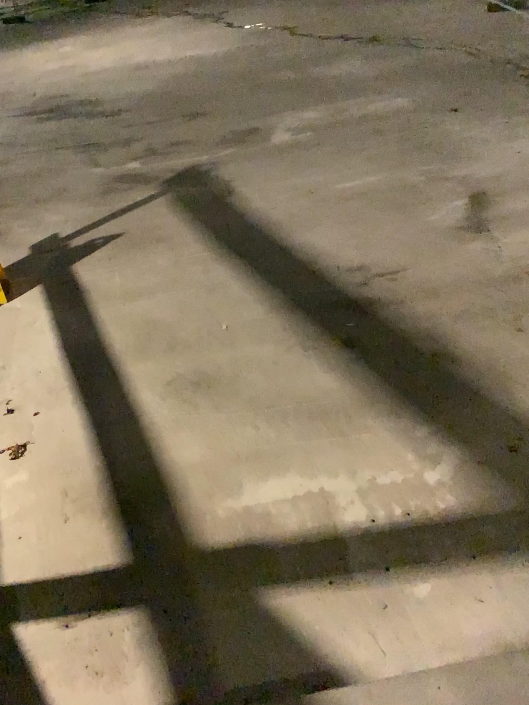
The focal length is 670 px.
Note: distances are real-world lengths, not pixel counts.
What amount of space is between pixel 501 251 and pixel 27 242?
11.0ft

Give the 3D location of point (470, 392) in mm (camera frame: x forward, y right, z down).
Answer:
(3167, 974, 190)

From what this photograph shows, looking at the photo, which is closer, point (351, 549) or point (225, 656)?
point (225, 656)

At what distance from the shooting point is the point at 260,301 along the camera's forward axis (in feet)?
13.1

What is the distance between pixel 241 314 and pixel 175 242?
1.13 metres

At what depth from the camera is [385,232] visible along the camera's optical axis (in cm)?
457

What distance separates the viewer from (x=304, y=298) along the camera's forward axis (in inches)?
157

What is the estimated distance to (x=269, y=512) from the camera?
107 inches

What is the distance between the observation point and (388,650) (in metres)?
2.19

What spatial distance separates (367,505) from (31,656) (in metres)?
1.34

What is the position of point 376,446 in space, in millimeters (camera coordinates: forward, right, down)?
(2961, 494, 414)

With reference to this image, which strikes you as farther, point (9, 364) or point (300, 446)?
point (9, 364)

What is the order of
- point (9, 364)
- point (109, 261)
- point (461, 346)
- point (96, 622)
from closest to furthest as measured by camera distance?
1. point (96, 622)
2. point (461, 346)
3. point (9, 364)
4. point (109, 261)

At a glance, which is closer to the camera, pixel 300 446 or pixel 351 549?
pixel 351 549

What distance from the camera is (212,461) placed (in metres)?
2.98

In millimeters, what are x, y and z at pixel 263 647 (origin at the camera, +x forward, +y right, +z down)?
(2237, -4, 978)

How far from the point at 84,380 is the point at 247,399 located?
92 centimetres

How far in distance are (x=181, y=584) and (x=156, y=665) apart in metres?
0.32

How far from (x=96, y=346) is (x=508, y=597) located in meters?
2.47

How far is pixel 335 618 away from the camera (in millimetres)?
2302

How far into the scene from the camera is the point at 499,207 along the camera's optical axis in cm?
467

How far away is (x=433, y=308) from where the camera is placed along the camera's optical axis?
3.77 m

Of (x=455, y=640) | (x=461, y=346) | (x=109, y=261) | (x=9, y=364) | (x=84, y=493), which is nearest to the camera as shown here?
(x=455, y=640)
